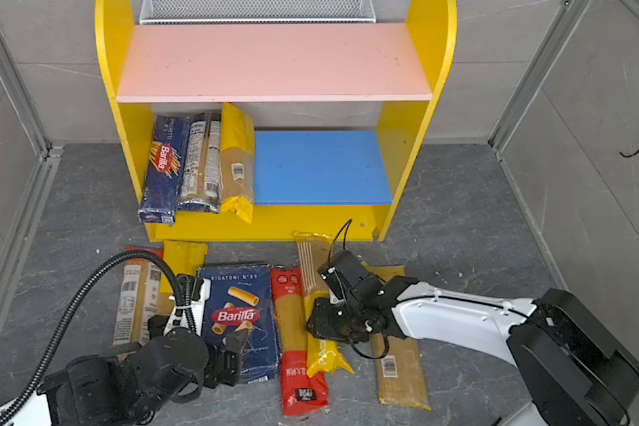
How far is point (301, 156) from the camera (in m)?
1.004
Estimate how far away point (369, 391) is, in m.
0.848
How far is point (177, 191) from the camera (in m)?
0.908
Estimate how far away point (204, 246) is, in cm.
102.2
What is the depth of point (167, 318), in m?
0.687
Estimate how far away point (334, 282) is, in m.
0.743
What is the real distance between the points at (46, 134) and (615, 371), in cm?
122.4
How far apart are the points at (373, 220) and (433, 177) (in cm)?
22.1
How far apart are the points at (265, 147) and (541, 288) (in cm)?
63.6
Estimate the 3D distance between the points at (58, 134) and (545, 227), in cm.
120.9
